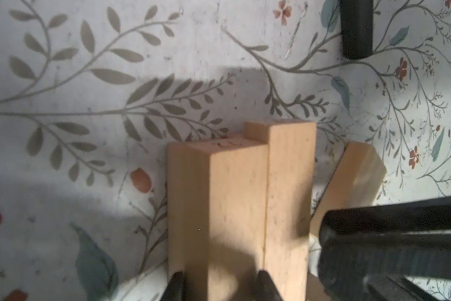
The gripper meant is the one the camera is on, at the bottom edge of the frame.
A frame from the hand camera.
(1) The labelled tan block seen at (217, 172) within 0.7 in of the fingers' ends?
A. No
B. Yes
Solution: A
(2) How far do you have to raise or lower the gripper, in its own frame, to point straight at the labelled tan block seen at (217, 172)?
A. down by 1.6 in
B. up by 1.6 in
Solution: B
